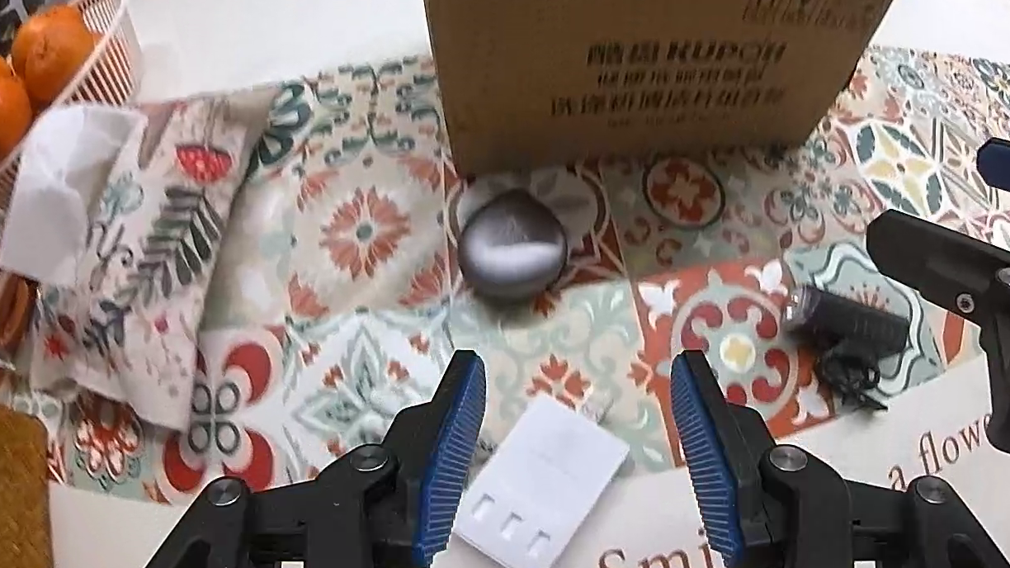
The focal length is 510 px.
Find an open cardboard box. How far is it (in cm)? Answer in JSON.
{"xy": [650, 37], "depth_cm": 21.1}
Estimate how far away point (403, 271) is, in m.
0.252
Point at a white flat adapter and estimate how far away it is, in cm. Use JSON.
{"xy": [543, 490], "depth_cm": 19.1}
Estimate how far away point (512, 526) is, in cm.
18.4
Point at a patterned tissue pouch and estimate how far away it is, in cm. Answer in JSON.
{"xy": [145, 218], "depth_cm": 19.1}
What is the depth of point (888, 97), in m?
0.358
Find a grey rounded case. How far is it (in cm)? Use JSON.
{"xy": [512, 244], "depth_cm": 23.6}
